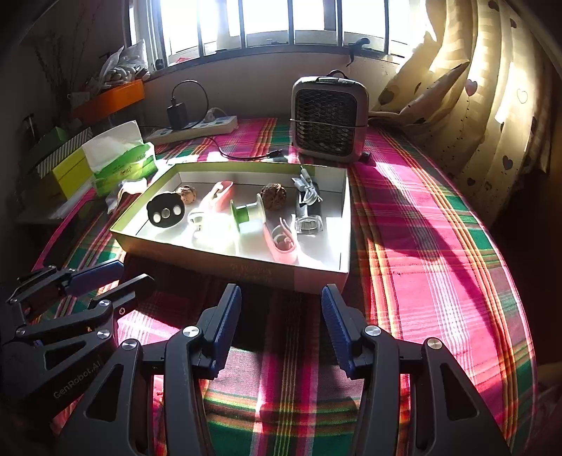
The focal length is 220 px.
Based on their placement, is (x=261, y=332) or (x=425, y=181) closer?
(x=261, y=332)

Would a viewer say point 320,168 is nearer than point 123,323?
No

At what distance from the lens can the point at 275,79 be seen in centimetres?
50.0

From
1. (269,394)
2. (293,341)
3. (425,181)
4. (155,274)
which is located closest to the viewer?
(269,394)

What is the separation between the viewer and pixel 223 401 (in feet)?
0.365

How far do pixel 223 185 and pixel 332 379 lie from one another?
23.5 cm

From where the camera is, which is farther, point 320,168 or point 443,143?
point 443,143

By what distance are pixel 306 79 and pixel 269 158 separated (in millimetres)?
144

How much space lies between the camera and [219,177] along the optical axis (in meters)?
0.281

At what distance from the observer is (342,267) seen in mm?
149

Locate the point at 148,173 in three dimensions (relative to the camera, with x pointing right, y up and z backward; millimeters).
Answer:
(-241, 115, -336)

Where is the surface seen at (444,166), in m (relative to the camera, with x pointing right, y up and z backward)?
(0.525, 0.219, -0.511)

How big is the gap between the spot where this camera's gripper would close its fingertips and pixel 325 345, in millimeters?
54

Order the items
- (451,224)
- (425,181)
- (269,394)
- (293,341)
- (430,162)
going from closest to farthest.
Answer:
(269,394), (293,341), (451,224), (425,181), (430,162)

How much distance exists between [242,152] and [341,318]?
1.136ft

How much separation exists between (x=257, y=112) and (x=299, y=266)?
1.925 ft

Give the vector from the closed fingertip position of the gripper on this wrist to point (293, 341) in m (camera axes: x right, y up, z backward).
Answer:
(0.009, -0.040, -0.013)

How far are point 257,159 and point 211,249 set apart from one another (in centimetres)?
19.4

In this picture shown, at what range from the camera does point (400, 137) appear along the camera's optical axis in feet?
1.416

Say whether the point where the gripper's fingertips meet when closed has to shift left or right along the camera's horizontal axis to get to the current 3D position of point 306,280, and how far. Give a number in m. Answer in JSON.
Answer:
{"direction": "right", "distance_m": 0.019}

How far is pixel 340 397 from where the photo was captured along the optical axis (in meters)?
0.110

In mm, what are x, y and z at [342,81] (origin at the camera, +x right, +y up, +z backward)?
(88, 211, -232)

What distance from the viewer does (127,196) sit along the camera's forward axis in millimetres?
302

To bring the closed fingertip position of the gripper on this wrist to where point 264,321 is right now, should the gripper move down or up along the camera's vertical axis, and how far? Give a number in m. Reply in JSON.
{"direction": "down", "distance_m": 0.029}

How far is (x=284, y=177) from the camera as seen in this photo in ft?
0.857

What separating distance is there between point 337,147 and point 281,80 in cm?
38.5

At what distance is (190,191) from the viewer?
0.805 feet
